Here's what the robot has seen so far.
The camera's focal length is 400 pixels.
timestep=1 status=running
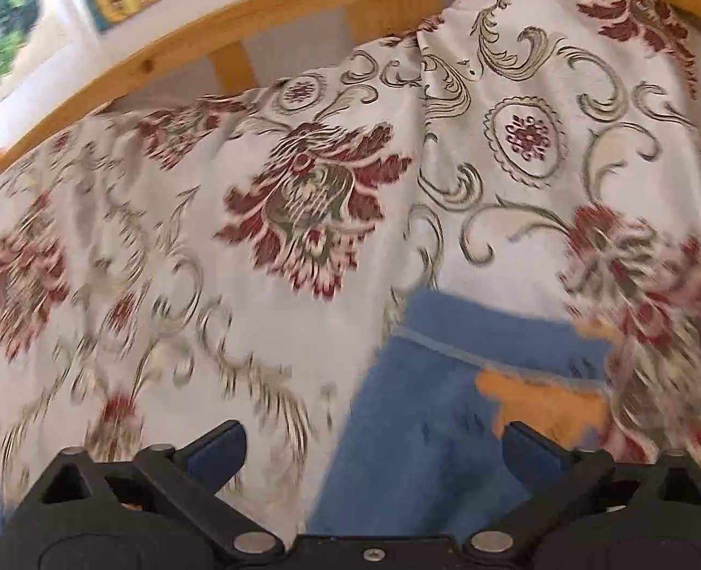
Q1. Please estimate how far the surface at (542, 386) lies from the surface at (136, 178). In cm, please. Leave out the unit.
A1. 48.0

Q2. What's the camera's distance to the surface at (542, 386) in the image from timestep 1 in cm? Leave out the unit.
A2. 19.2

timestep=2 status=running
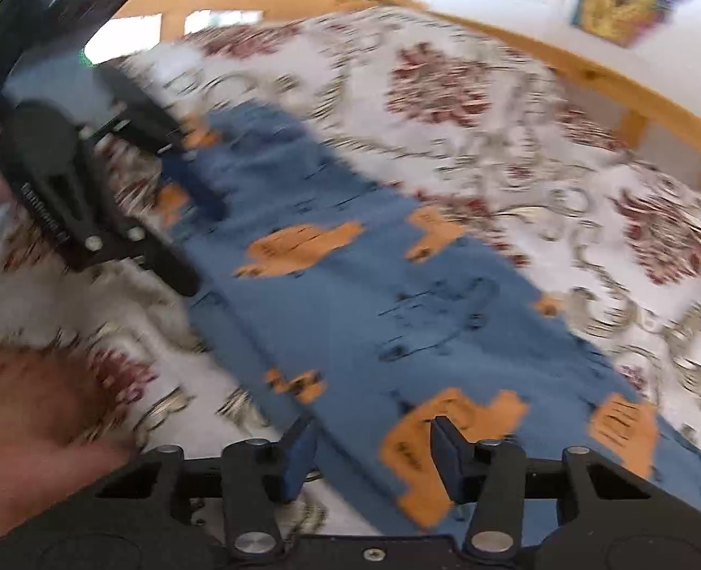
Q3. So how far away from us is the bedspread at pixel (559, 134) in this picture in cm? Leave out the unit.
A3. 53.2

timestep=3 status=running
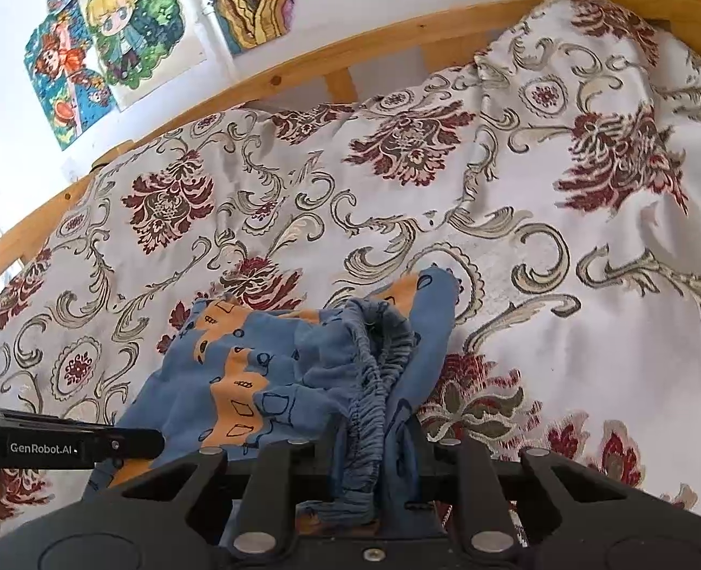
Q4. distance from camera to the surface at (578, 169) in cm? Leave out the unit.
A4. 31.4

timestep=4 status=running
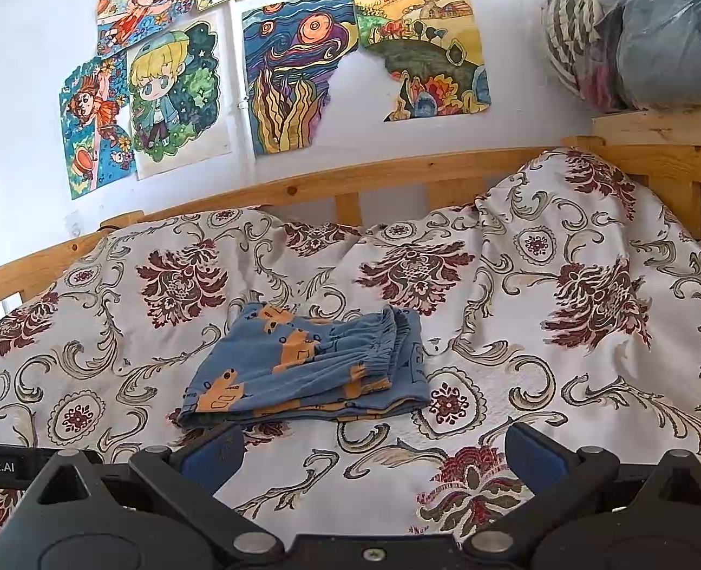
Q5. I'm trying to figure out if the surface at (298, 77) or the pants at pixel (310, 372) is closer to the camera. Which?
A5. pants at pixel (310, 372)

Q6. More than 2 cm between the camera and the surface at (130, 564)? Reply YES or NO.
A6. YES

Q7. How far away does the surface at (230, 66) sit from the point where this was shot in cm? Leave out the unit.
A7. 81.6

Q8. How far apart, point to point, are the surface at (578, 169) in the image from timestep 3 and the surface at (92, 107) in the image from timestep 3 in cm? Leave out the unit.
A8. 104.2

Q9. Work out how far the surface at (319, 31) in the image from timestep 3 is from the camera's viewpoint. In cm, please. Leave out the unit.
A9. 69.5

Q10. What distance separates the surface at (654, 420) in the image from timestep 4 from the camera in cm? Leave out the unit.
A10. 20.7

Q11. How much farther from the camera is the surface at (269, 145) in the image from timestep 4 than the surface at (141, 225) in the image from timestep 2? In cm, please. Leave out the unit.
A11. 68.2

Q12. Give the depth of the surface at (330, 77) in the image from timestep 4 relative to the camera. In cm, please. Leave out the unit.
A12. 81.4

